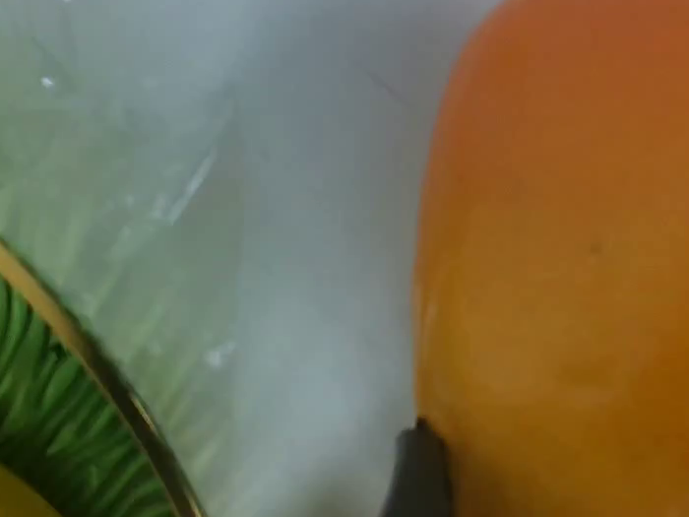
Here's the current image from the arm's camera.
In this image, the depth of the spot at pixel (293, 46) is roughly 14.5 cm.
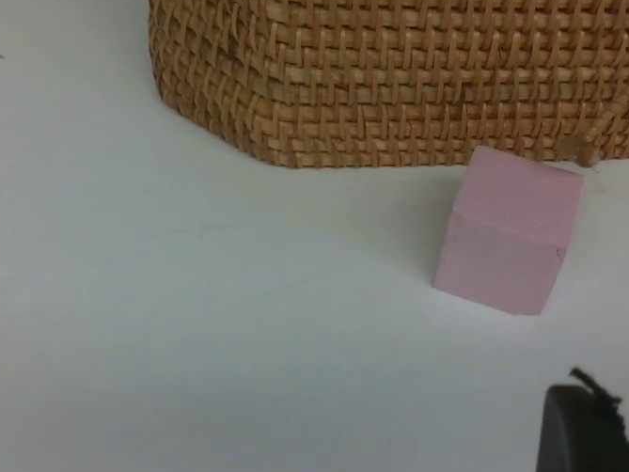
In this image, the depth of the spot at pixel (167, 458) is roughly 22.2 cm.
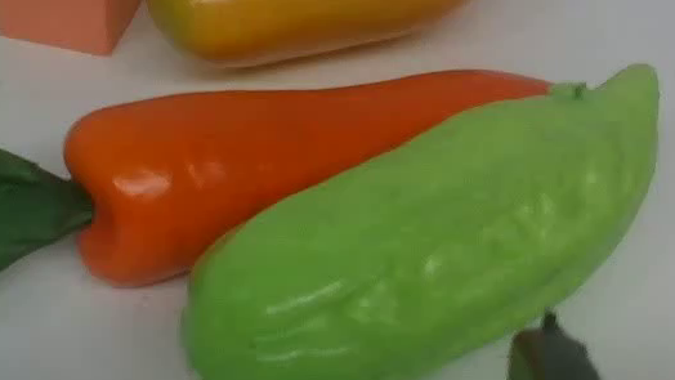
In this image, the depth of the spot at pixel (344, 41) is roughly 32.1 cm.
